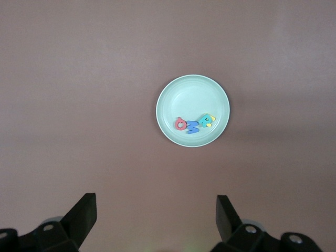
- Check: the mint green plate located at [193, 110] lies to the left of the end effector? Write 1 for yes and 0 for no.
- 0
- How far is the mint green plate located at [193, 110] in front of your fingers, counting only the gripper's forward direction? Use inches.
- ~16.5in.
